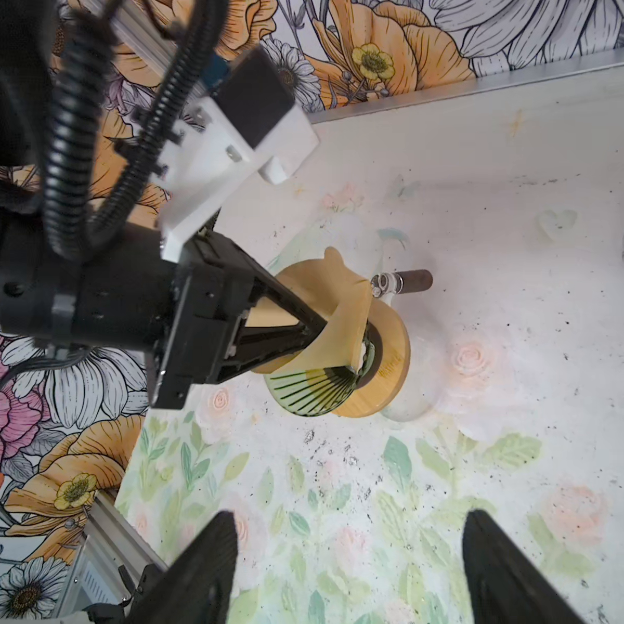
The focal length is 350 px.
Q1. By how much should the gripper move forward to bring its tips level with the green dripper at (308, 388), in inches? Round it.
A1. 6

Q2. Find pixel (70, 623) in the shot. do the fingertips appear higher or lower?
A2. higher

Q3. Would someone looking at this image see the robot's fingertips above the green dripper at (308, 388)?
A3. no

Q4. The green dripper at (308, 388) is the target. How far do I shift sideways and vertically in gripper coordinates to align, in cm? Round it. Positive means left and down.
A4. (3, 6)

